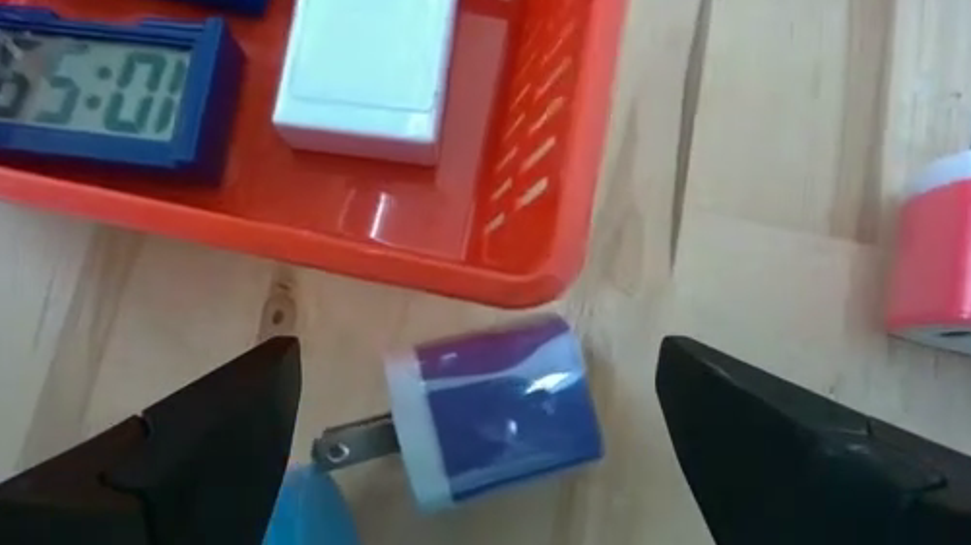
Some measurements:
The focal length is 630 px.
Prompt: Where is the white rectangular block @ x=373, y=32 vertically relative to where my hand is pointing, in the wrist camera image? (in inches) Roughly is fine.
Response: up: 2 inches

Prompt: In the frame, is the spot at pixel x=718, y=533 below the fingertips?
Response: yes

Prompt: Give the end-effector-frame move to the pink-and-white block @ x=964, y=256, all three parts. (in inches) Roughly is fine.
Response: right: 4 inches, then up: 1 inch, then forward: 0 inches

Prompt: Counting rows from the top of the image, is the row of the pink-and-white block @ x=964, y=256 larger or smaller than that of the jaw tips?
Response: smaller

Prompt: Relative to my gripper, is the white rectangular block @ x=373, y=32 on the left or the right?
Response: left

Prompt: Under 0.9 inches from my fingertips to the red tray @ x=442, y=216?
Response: no

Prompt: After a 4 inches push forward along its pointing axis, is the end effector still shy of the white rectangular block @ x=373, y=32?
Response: no

